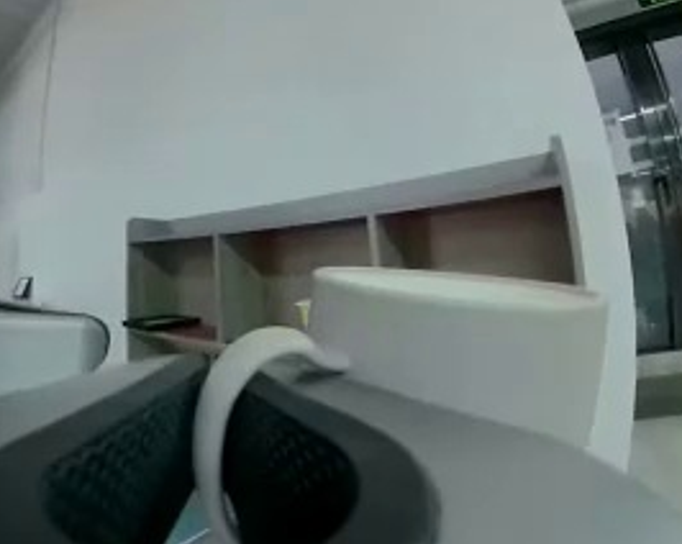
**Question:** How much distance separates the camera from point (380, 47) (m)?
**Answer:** 0.664 m.

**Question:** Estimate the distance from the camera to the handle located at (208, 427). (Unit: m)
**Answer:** 0.102 m.

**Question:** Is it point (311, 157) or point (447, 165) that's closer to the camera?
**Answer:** Point (447, 165).

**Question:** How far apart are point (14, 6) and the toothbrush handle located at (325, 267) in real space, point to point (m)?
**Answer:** No toothbrush handle visible.

